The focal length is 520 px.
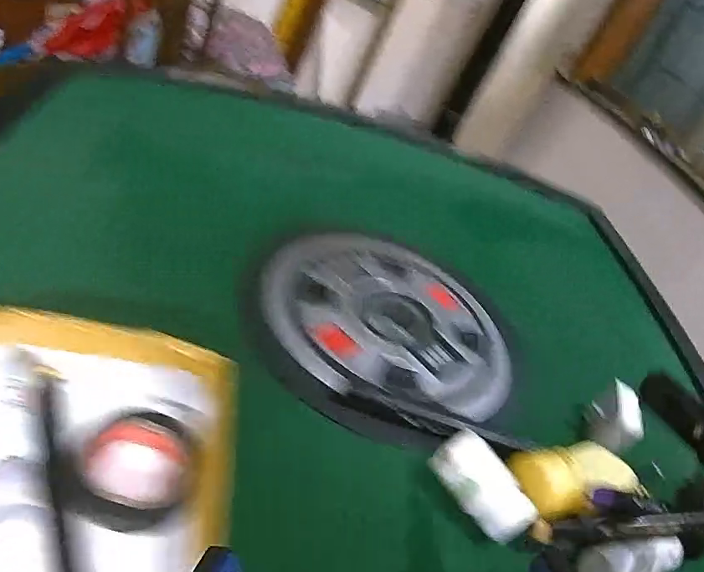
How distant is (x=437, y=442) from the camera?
307 mm

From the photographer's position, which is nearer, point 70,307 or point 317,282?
point 70,307

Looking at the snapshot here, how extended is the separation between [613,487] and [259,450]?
0.751 feet

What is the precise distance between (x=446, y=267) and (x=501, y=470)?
0.24 m

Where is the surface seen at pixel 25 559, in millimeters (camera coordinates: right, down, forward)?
(-144, 105, 165)

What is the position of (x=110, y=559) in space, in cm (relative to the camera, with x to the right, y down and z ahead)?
(-10.9, 11.1, 18.3)

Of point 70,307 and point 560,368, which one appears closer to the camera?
point 70,307

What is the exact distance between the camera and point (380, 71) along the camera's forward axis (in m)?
2.21

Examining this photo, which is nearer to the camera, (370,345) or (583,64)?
(370,345)

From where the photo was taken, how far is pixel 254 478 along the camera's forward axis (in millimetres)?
246

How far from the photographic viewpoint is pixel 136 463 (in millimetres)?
214

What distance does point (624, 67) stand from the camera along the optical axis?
6.032 feet

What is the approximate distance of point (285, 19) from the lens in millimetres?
1977

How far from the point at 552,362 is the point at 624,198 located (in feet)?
4.60

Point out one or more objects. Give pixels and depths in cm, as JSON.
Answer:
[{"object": "green table", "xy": [125, 210], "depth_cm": 38.7}, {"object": "white cube", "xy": [619, 415], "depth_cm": 33.8}, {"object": "yellow bottle", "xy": [561, 482], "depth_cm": 26.5}, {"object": "white cylinder", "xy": [481, 486], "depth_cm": 25.7}]

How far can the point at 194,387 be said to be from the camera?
0.812ft

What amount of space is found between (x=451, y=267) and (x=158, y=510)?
1.155 ft

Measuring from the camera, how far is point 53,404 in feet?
0.72
